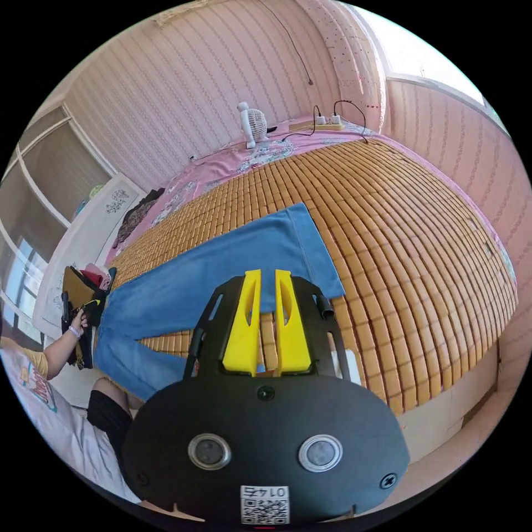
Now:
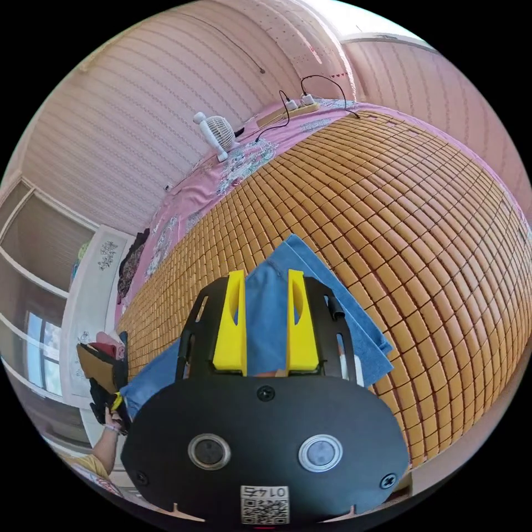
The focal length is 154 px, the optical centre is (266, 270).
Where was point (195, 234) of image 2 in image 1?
[210, 195]
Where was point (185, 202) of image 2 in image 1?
[207, 172]
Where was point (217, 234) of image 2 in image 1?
[229, 197]
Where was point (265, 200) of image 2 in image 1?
[273, 183]
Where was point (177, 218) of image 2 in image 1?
[196, 182]
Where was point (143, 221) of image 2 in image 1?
[160, 181]
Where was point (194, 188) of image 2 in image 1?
[218, 163]
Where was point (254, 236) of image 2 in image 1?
[256, 202]
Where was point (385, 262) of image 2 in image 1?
[339, 226]
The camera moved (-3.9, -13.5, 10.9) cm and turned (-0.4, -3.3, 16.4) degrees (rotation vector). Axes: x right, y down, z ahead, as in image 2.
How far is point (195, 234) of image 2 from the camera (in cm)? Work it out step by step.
In image 1: (210, 195)
Lens distortion: too large to triangulate
Depth: about 57.5 cm
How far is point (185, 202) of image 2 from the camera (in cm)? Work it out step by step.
In image 1: (207, 172)
Lens distortion: too large to triangulate
Depth: about 84.3 cm
